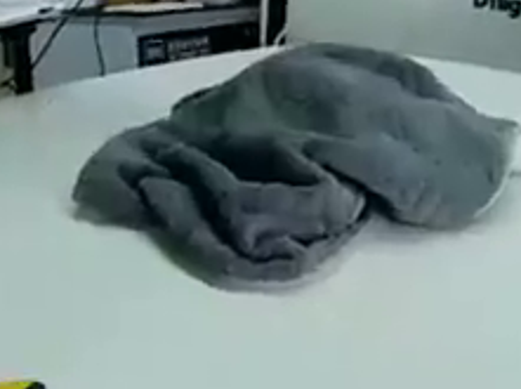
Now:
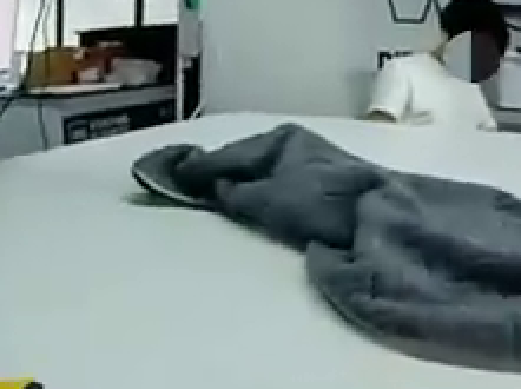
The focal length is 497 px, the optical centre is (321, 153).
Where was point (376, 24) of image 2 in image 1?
out of view
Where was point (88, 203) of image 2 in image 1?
hidden
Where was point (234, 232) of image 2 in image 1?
hidden
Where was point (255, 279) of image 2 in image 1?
[316, 292]
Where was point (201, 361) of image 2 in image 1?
out of view
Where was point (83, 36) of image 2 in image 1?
out of view
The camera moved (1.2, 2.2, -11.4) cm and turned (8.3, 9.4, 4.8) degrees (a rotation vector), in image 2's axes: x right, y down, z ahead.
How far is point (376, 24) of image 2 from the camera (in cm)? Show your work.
In image 1: out of view, so can't triangulate
Depth ≈ 343.7 cm
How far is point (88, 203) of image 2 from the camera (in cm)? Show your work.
In image 1: hidden, so can't triangulate
Depth ≈ 54.0 cm
